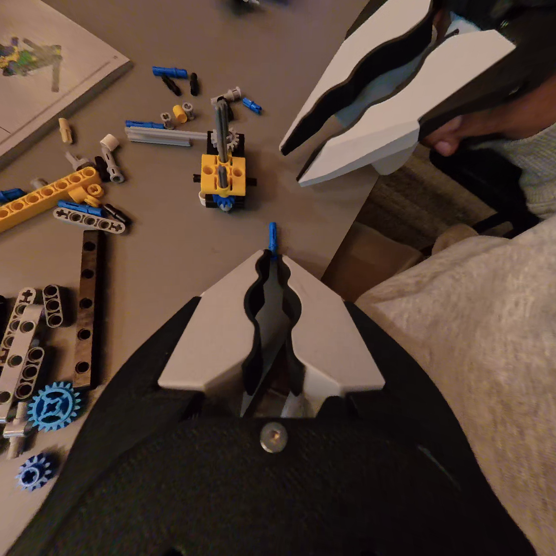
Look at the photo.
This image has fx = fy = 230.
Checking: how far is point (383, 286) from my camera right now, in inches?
5.9 inches.
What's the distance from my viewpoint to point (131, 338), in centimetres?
It's roughly 13.0 centimetres from the lens.
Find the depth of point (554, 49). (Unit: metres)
The camera is 0.090 metres from point (554, 49).
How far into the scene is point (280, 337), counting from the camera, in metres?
0.144 metres, roughly.
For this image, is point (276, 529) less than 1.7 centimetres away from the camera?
no
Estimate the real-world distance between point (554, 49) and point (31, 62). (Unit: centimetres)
My estimate is 28.6 centimetres.
